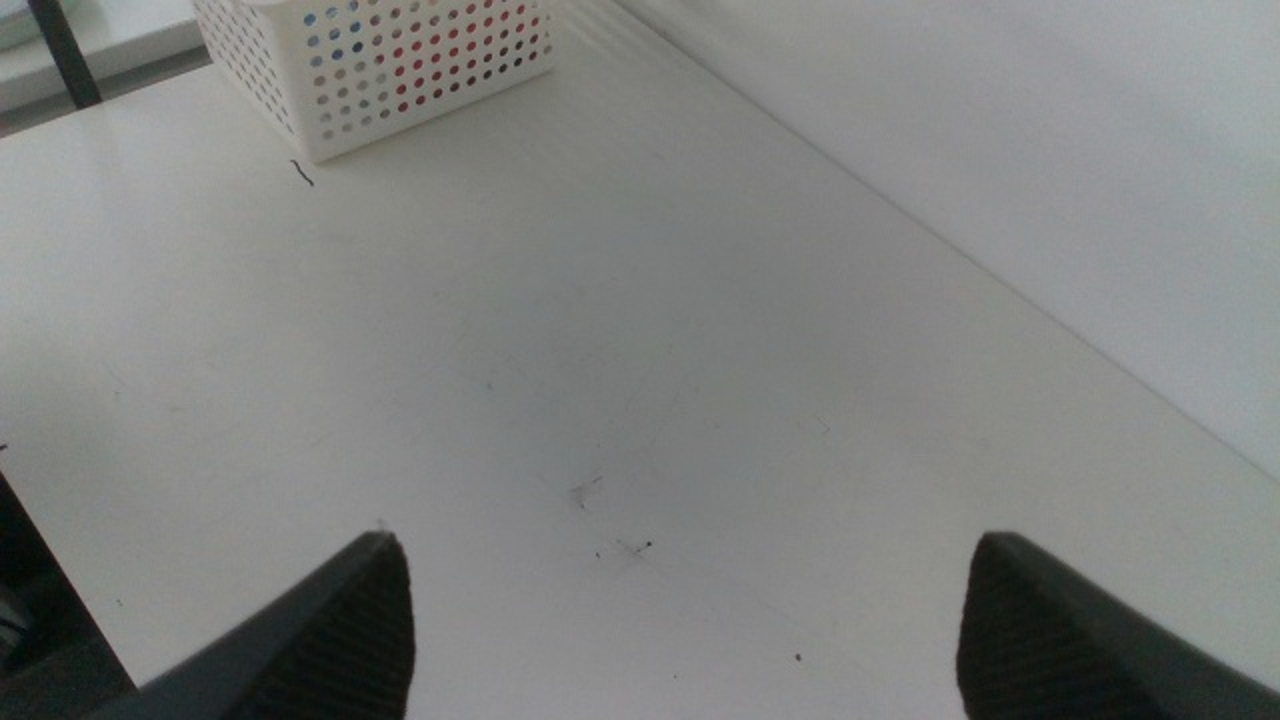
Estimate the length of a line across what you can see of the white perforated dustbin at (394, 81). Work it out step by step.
Actual size ~ 22.0 cm
Edge pixels: (233, 81), (521, 81)
Size in the image = 521 - 233 = 288 px
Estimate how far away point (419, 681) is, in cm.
46.0
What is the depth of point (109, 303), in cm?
57.4
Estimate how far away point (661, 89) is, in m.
0.786
